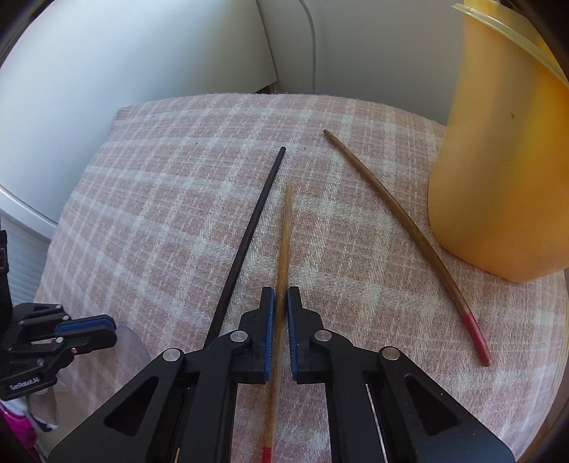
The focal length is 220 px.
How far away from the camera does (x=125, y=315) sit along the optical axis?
0.455 ft

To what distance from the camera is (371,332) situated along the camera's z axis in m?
0.11

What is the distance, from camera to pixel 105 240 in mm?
171

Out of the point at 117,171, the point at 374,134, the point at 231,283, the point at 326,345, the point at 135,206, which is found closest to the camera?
the point at 326,345

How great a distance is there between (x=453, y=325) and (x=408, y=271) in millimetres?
47

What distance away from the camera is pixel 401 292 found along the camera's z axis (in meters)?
0.11

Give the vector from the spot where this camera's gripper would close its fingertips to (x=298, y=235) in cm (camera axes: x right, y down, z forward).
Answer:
(1.0, -3.7, 0.6)

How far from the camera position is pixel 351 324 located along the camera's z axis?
110 millimetres

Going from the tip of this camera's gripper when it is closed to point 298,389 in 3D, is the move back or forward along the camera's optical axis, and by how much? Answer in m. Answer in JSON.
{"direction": "back", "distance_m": 0.027}

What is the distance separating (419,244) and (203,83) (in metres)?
0.44

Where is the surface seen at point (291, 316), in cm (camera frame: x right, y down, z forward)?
(0.5, 3.5, 9.2)

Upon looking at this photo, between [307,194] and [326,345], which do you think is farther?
[307,194]

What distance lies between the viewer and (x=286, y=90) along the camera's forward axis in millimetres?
429

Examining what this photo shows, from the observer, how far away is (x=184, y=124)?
0.20 metres

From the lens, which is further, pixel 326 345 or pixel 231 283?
pixel 231 283

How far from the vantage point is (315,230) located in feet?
0.44

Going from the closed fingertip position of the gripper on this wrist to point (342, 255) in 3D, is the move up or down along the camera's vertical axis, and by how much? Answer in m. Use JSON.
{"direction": "up", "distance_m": 0.025}

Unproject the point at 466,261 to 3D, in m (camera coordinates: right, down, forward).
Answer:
(0.119, 0.016, 0.102)

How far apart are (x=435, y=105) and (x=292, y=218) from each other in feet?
0.81

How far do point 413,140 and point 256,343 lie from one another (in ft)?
0.61

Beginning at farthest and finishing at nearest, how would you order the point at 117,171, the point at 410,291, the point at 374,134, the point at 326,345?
the point at 117,171 → the point at 374,134 → the point at 410,291 → the point at 326,345

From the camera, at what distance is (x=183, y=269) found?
0.14 meters

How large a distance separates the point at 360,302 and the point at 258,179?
0.356 ft

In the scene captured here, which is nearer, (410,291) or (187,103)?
(410,291)

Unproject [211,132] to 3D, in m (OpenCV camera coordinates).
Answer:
(-0.066, -0.100, 0.186)

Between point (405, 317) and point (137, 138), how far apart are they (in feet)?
1.09

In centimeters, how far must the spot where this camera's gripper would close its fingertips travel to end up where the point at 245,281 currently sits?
2.5
